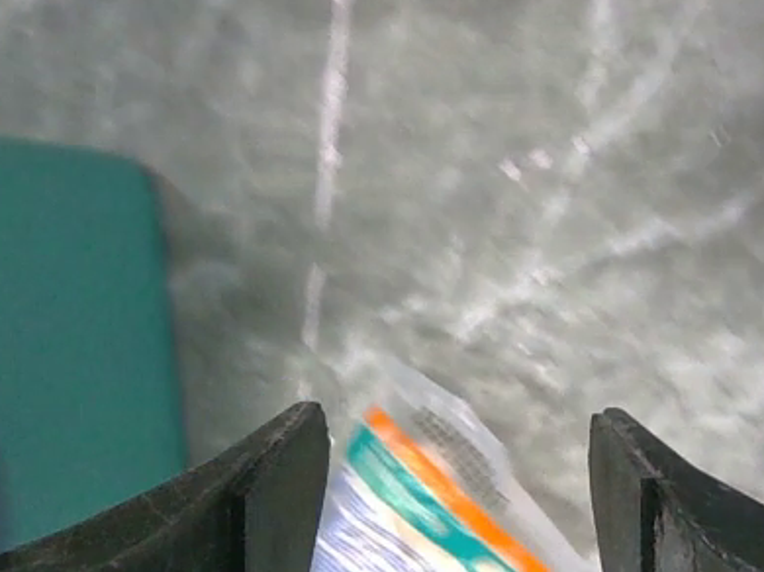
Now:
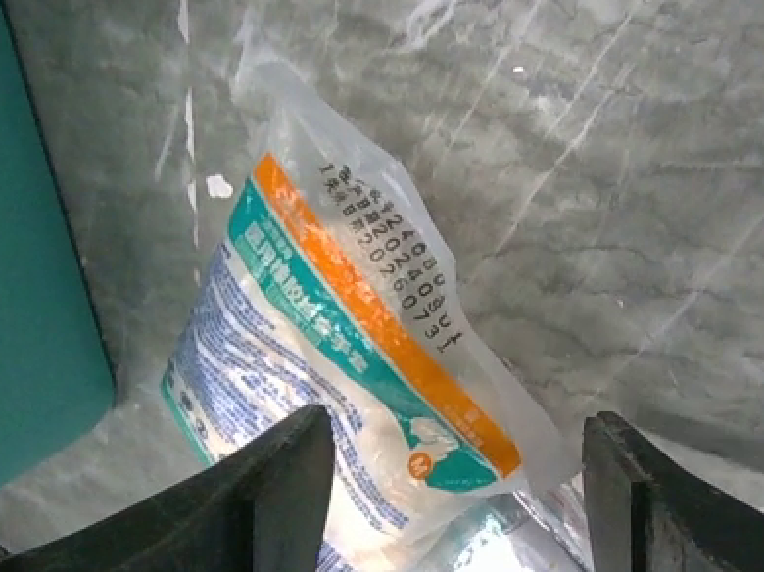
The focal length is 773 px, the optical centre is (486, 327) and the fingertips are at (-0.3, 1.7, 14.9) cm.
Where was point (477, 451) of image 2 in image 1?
out of view
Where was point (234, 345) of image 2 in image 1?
[349, 533]
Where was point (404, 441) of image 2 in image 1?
out of view
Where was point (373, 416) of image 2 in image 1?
[445, 566]
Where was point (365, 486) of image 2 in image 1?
out of view
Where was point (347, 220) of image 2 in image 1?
[426, 436]
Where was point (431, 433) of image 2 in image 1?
[489, 568]
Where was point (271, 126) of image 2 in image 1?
[373, 390]
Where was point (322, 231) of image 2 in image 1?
[411, 446]
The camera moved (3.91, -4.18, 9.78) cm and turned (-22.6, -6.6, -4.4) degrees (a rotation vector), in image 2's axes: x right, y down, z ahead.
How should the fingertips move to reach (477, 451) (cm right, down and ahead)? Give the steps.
In image 1: out of view, so can't triangulate
Depth by eye ~ 14.7 cm
Right of the camera = (x - centre x) * depth / focal length = (477 - 486) * 14.7 / 773 = -0.2 cm
Down from the camera = (y - centre y) * depth / focal length = (451 - 327) * 14.7 / 773 = 2.4 cm
From the fingertips = (right, down, depth) - fingertips = (-0.2, 2.4, 14.7) - (-0.3, 1.7, 14.9) = (0.1, 0.7, -0.2) cm
Between the fingers? yes
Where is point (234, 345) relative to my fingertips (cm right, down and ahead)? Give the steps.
In image 1: (349, 533)
Lens distortion: small
Without the rotation = (349, 533) rotated by (22.6, 6.6, 4.4) degrees = (439, 215)
Disparity in x = 439 - 234 = 205 px
Pixels from centre = 439 - 486 = -47 px
Depth = (focal length * move right - pixels from centre * move ahead) / disparity = (773 * 3.91 - (-47) * 9.78) / 205 = (3022.43 - (-459.66)) / 205 = 3482.09 / 205 = 17.0 cm
Right of the camera = (x - centre x) * depth / focal length = (234 - 486) * 17.0 / 773 = -5.5 cm
Down from the camera = (y - centre y) * depth / focal length = (345 - 327) * 17.0 / 773 = 0.4 cm
From the fingertips = (right, down, depth) - fingertips = (-5.5, 0.4, 17.0) - (-0.3, 1.7, 14.9) = (-5.2, -1.3, 2.1) cm
Between the fingers? no
